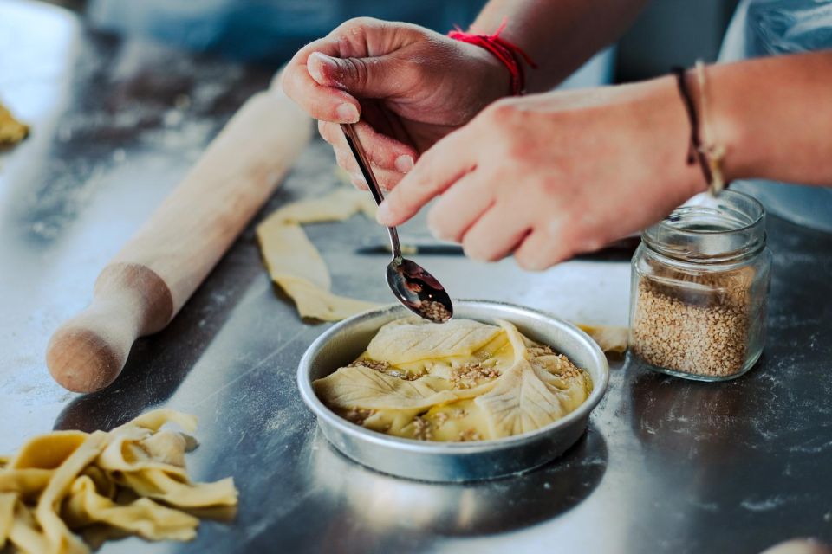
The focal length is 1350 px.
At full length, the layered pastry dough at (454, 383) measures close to 13.5 cm.
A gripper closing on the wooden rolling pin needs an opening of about 4.7 cm.
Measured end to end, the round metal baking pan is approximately 14.0 cm.
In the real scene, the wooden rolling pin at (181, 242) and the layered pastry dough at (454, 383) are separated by 22.8 cm, point to point.
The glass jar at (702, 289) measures 7.0 cm across.
